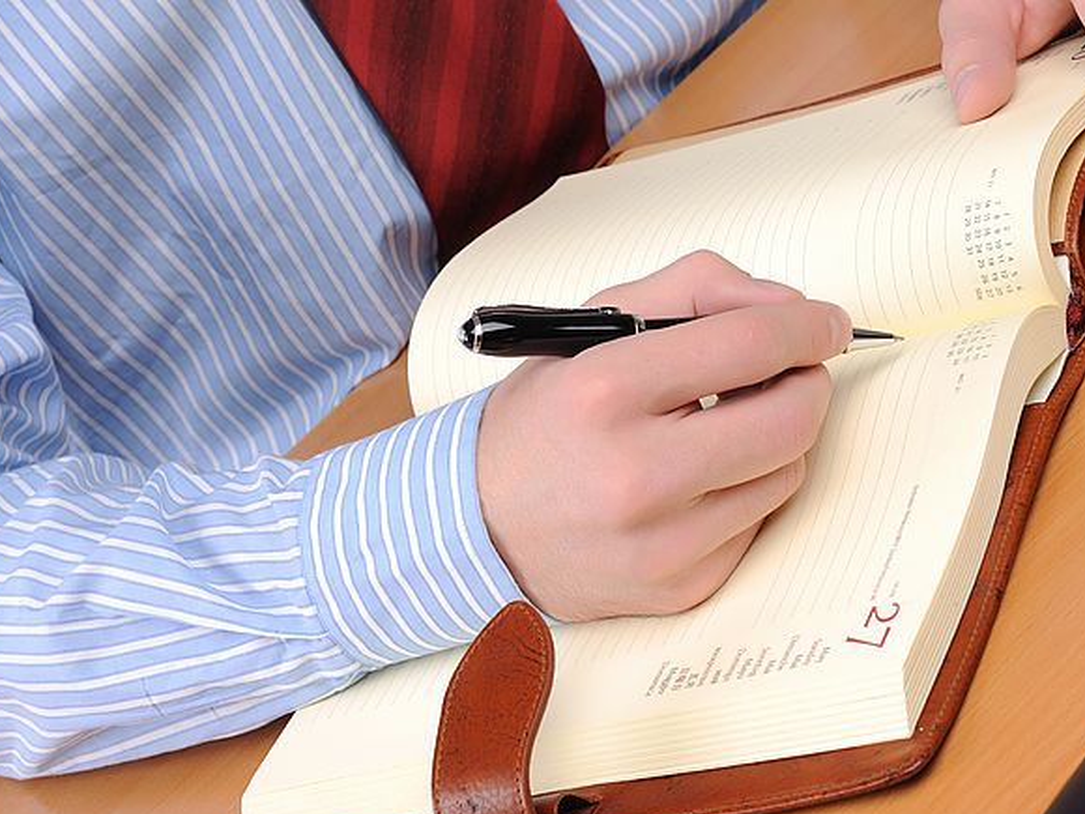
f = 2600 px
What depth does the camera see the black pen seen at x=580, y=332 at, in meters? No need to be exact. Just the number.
0.75

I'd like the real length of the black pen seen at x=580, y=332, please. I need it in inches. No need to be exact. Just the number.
5

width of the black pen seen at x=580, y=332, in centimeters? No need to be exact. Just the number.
1

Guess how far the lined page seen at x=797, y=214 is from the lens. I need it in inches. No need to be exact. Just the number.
33

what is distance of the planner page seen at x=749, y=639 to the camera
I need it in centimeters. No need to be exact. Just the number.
71

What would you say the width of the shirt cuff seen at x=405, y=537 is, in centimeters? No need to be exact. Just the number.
7

